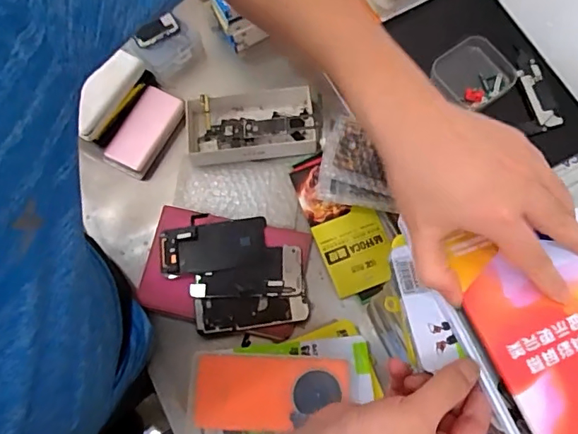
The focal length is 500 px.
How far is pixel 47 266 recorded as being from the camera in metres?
0.332

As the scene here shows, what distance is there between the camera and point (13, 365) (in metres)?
0.329

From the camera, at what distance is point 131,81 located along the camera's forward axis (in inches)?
28.91

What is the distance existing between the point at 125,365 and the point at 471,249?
0.412 metres

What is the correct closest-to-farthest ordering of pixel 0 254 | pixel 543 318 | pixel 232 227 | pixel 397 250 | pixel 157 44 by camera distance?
1. pixel 0 254
2. pixel 543 318
3. pixel 397 250
4. pixel 232 227
5. pixel 157 44

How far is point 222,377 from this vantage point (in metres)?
0.544

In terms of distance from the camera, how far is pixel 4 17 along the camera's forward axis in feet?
0.814

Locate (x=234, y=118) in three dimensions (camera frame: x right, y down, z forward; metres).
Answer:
(-0.081, -0.149, 0.753)

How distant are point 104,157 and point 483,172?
58.3 cm

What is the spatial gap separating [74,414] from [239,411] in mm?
173

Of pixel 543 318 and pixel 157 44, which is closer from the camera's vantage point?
pixel 543 318

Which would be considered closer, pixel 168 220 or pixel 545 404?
pixel 545 404

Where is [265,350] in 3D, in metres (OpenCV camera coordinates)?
(-0.027, 0.151, 0.562)

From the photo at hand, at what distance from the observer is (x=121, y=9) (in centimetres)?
32.2

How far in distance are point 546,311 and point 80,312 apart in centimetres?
34.1

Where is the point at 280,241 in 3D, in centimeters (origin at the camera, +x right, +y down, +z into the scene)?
(-1.1, 3.3, 67.2)

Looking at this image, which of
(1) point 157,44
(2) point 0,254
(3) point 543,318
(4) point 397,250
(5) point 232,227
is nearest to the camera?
(2) point 0,254

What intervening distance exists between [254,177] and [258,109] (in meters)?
0.114

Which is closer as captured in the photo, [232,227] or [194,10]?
[232,227]

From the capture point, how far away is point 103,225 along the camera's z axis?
70.2cm

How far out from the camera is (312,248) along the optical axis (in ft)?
2.240

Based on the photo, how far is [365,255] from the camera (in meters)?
0.668

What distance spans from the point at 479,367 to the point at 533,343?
40 mm
